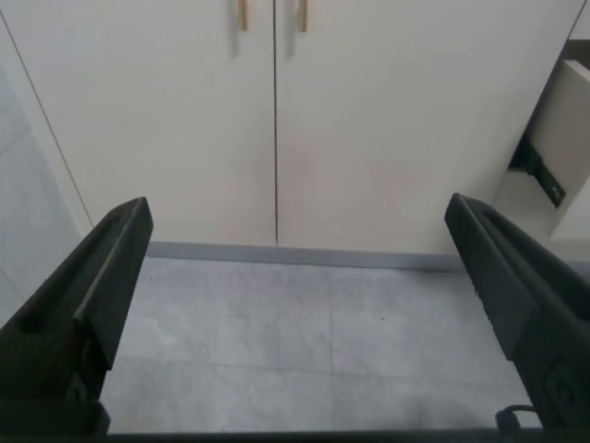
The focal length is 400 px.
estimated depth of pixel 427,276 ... 1015 mm
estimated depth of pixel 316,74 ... 638 mm
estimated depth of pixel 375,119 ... 692 mm
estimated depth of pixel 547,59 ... 615 mm
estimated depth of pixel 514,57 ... 614 mm
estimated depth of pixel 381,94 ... 659 mm
